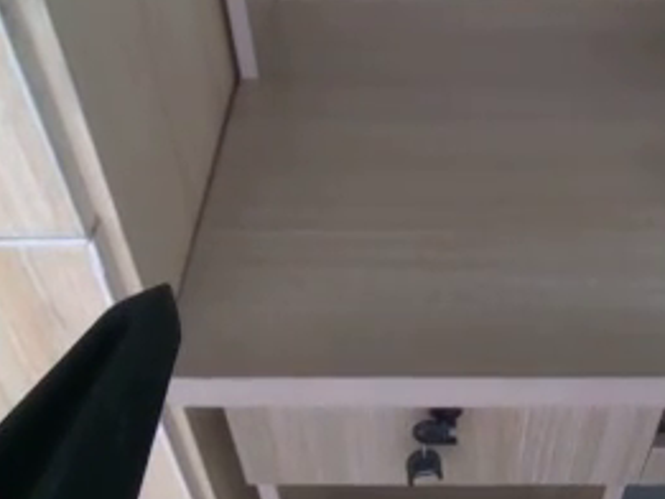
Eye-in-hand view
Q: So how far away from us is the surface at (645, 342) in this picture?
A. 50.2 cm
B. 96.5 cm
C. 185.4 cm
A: A.
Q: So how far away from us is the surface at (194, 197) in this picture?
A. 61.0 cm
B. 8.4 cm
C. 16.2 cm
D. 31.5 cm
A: A.
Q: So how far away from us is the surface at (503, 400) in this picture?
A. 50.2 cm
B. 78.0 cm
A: A.
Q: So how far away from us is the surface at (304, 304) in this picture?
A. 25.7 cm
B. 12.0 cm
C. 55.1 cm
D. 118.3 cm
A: C.
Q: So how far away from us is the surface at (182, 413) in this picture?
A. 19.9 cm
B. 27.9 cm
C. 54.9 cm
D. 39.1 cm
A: C.
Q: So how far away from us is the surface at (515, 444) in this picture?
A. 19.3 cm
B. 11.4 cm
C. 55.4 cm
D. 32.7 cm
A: C.
